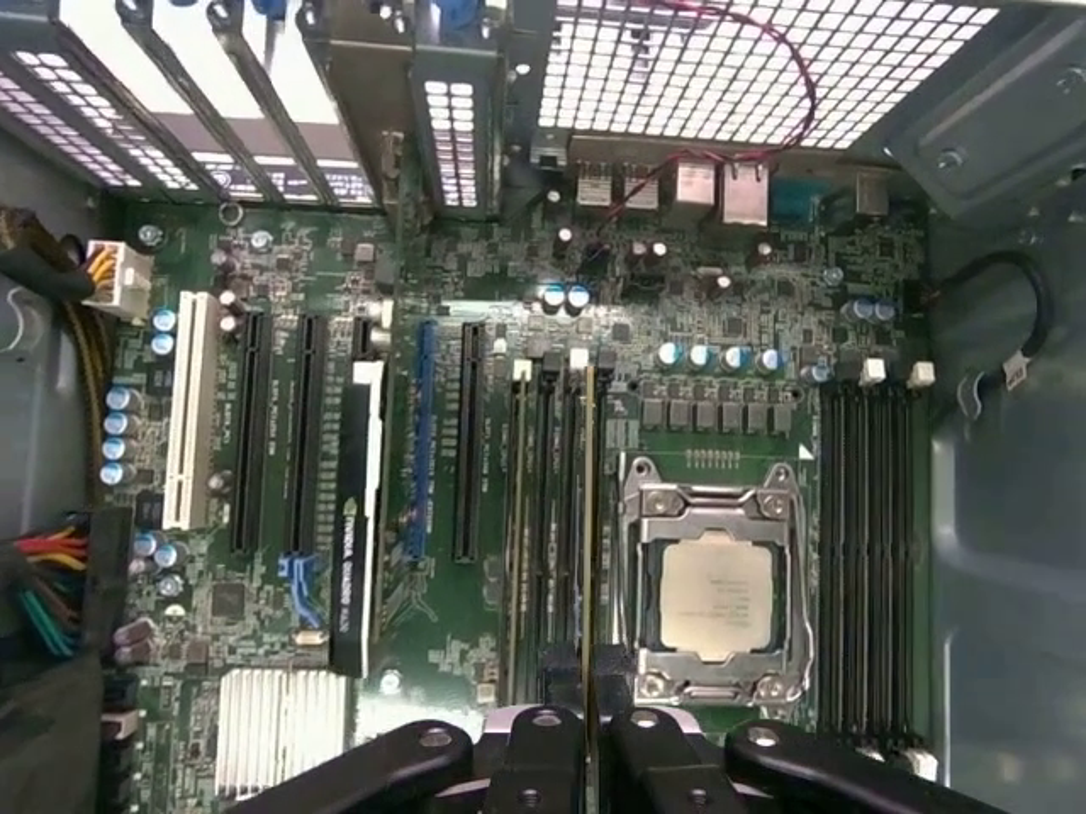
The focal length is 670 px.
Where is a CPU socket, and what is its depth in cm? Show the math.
Pixel: (710, 567)
Edges: (709, 703), (720, 488)
Span in the image = sqrt((720 - 709)**2 + (703 - 488)**2) = 215 px
Real span ~ 8.2 cm
Depth = focal length * real span / span in the image = 670 * 8.2 / 215 = 25.6 cm
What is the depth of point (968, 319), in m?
0.254
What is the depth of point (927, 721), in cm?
26.0
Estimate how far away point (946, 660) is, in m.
0.258
